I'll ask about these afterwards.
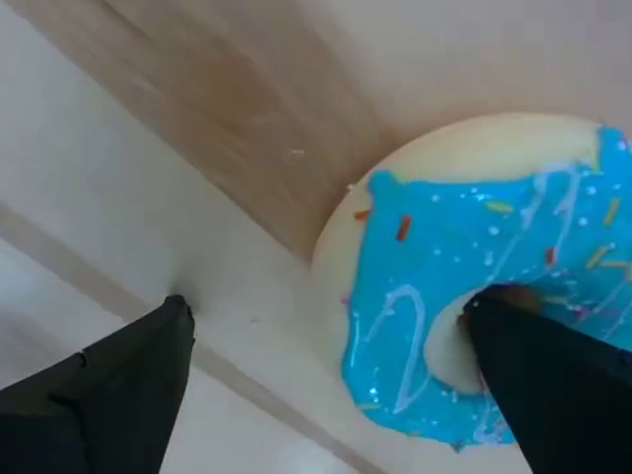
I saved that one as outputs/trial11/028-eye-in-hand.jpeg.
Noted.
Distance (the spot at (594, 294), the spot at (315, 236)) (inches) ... 2.4
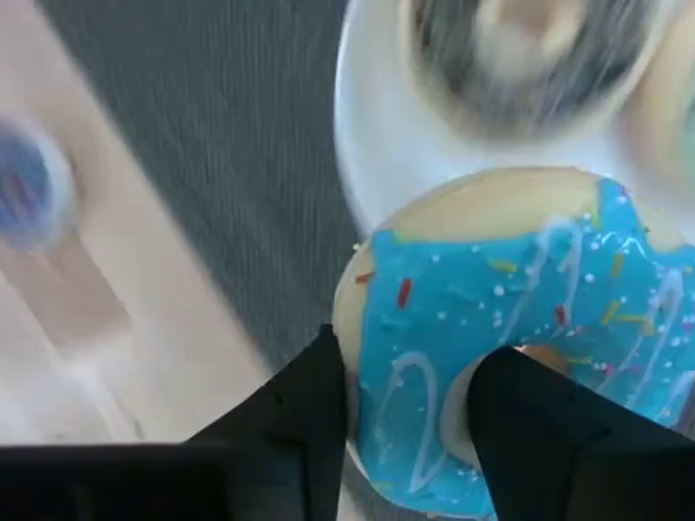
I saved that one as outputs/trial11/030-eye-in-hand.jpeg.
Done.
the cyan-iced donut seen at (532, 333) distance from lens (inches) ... 3.1
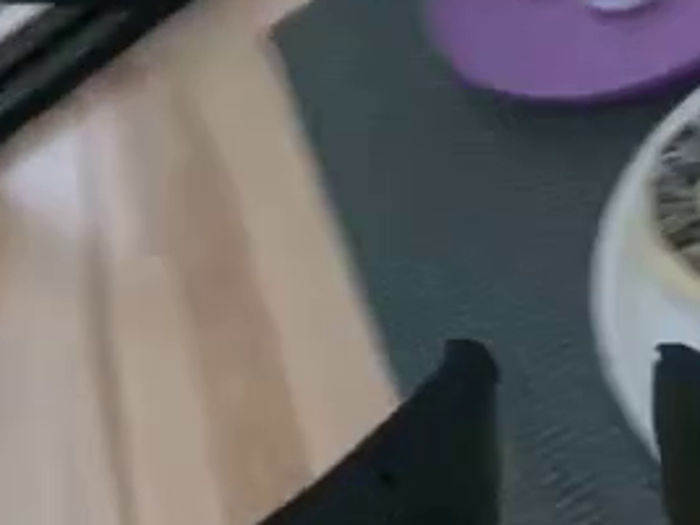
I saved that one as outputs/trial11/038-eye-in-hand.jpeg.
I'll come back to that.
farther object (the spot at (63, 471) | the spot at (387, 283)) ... spot at (63, 471)
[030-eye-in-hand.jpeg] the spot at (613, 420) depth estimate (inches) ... 2.4
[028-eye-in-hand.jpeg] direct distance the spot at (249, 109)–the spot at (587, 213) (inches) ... 2.7
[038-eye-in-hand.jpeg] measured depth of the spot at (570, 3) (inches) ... 15.7
